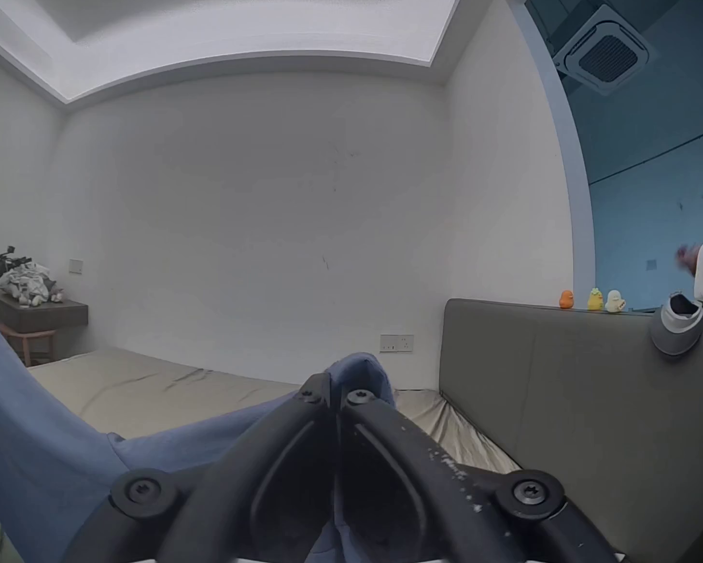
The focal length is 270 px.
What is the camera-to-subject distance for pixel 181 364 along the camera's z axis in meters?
1.305

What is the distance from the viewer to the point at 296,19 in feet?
3.619

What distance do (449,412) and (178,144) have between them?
2064 millimetres

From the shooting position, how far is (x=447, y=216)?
4.637 ft

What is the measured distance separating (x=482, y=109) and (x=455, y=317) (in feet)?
3.257

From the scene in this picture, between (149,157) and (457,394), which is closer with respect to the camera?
(457,394)

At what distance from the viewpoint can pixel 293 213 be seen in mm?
1363

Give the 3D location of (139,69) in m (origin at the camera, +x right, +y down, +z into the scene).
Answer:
(-1.544, -1.497, 1.156)

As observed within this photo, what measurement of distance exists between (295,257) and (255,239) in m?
0.233

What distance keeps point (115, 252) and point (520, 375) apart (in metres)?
2.106

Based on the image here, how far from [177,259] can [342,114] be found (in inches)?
49.19

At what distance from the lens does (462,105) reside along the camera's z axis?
1.222 m

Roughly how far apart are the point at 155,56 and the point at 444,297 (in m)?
2.548

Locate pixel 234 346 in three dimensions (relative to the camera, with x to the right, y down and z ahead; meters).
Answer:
(-0.612, 0.352, 1.340)

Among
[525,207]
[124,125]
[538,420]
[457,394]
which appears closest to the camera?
[538,420]

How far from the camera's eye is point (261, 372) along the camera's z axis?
53.06 inches

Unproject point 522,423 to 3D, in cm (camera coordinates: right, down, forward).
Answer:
(49.8, 42.5, 63.9)

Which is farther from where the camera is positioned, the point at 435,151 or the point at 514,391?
the point at 435,151

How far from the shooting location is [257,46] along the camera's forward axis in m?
1.224

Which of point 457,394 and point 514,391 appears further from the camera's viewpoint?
point 457,394

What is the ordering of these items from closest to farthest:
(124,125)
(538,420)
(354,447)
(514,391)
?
(354,447) < (538,420) < (514,391) < (124,125)

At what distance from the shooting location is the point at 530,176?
2.501ft

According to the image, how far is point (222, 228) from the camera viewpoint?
1.338m
